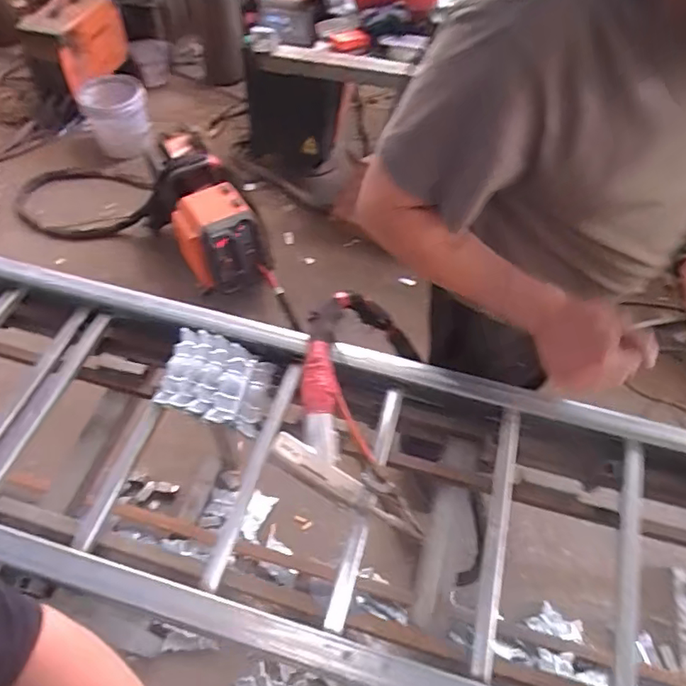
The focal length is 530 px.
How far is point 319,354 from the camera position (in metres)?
0.816

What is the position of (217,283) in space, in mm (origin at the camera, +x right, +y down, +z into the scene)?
(-475, -224, 1996)

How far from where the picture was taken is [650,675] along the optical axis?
145.4 centimetres

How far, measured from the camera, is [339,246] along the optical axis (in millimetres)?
2327

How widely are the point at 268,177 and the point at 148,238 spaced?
0.635 meters

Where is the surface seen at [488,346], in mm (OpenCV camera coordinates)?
(246, 5, 893)

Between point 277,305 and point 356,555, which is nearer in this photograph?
point 356,555

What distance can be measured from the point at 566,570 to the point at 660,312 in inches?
50.49

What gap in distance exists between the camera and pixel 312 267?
226.0 centimetres

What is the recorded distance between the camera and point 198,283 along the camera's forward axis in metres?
2.022

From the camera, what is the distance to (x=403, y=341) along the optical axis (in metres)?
1.121

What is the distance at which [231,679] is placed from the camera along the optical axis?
133.3 cm

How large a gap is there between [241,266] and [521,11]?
155.4 cm

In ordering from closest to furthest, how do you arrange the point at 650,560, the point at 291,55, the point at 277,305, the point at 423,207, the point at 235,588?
1. the point at 423,207
2. the point at 235,588
3. the point at 650,560
4. the point at 291,55
5. the point at 277,305

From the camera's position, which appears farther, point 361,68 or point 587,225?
point 361,68

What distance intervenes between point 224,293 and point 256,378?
1.198 metres

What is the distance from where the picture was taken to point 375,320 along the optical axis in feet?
3.322

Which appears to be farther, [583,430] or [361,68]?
[361,68]

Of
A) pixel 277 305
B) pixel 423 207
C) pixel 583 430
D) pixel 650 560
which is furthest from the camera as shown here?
pixel 277 305

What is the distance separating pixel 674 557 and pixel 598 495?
96.8 centimetres

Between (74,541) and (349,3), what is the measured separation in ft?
6.919

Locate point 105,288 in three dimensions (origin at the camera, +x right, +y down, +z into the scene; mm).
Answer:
(-415, -95, 926)

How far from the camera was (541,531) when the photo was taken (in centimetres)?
157.8
